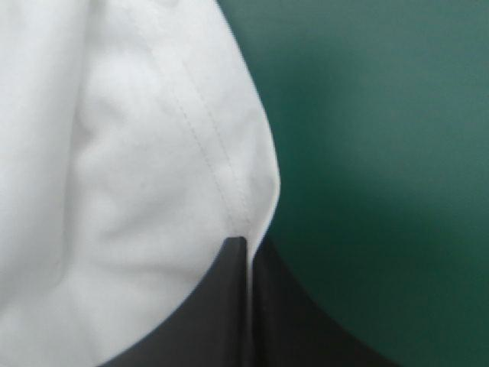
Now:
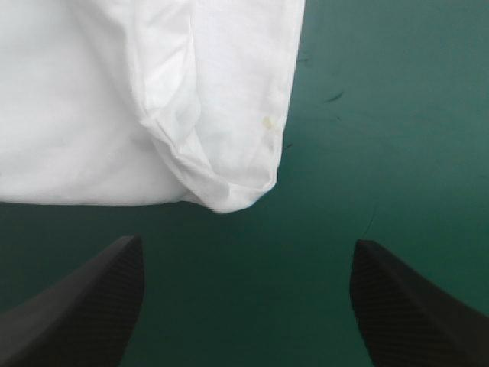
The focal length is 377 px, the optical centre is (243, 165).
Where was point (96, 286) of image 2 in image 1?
on the gripper
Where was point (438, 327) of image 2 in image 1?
on the gripper
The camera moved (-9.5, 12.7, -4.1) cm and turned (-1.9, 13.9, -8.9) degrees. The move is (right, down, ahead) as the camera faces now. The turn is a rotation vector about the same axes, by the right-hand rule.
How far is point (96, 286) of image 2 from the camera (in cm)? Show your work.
Same point in image 1: it moves with the camera, so can't triangulate
Depth by eye ≈ 8.8 cm
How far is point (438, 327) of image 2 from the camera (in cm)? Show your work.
Same point in image 1: it moves with the camera, so can't triangulate
Depth by eye ≈ 7.3 cm
